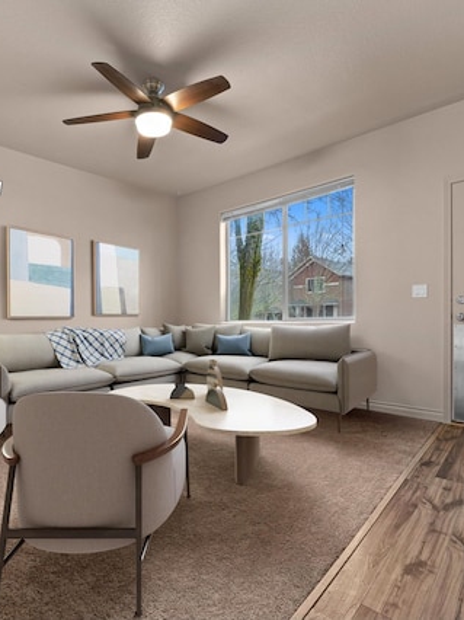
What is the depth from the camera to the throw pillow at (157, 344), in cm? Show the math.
Edge pixels: (140, 344), (174, 344)
Physical span across the line of sight ≈ 41.8 cm
Span in pixels = 174 - 140 = 34 px
Focal length ≈ 360 px
Distance from the camera = focal length * physical span / span in pixels = 360 * 41.8 / 34 = 442.6 cm
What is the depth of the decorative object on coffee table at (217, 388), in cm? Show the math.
Edge pixels: (210, 359), (221, 411)
Physical span across the line of sight ≈ 32.3 cm
Span in pixels = sqrt((221 - 210)^2 + (411 - 359)^2) = 53 px
Distance from the camera = focal length * physical span / span in pixels = 360 * 32.3 / 53 = 219.4 cm
